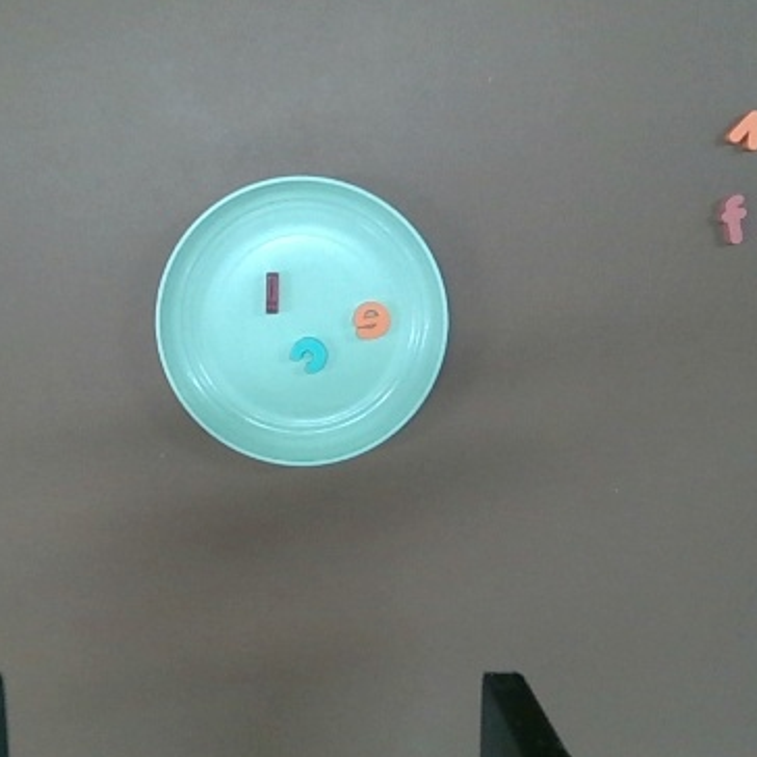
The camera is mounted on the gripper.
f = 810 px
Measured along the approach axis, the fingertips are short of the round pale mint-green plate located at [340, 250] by 40 centimeters.
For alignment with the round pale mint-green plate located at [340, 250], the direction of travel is right.
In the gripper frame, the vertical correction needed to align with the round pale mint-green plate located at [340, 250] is 12 centimeters up.
